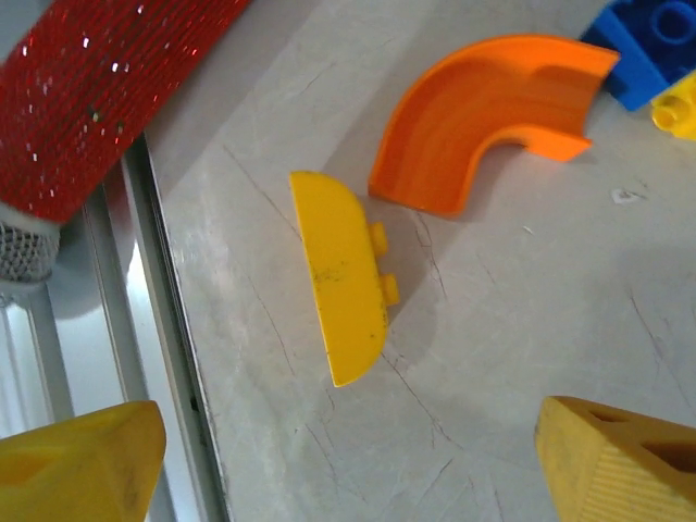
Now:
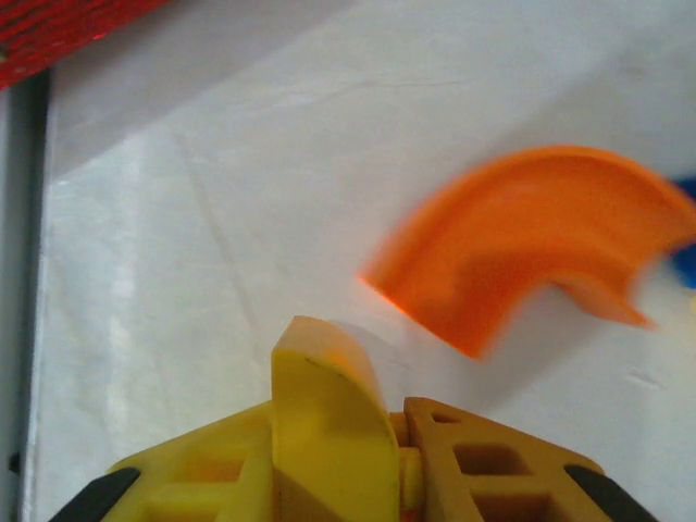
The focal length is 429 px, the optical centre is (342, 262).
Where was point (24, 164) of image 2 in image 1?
[145, 197]
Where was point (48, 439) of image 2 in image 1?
[205, 362]
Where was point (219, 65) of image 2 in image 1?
[235, 94]
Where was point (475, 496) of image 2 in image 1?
on the gripper
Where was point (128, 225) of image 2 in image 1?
[212, 211]
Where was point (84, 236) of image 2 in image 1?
[189, 227]
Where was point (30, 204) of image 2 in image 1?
[155, 220]
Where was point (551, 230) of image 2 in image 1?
[488, 104]
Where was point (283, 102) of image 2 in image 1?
[281, 100]
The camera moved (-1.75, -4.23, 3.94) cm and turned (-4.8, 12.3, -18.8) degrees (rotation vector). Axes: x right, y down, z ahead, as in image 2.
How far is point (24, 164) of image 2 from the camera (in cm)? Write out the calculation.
Match in image 1: (145, 197)
Lens distortion: small
With the camera's turn undone = (145, 197) rotated by (4.8, -12.3, 18.8) degrees = (59, 63)
Parallax in y = 63 - 164 = -101 px
Pixels from centre = 63 - 262 = -199 px
Depth = (focal length · move down - pixels from centre · move ahead) / parallax = (429 · (-4.23) - (-199) · 3.94) / (-101) = (-1814.67 - (-784.06)) / (-101) = -1030.61 / (-101) = 10.2 cm
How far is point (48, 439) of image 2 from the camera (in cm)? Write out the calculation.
Match in image 1: (205, 362)
Lens distortion: small
With the camera's turn undone = (205, 362) rotated by (4.8, -12.3, 18.8) degrees = (76, 264)
Parallax in y = 264 - 439 = -175 px
Pixels from centre = 264 - 262 = 2 px
Depth = (focal length · move down - pixels from centre · move ahead) / parallax = (429 · (-4.23) - 2 · 3.94) / (-175) = (-1814.67 - 7.88) / (-175) = -1822.55 / (-175) = 10.4 cm
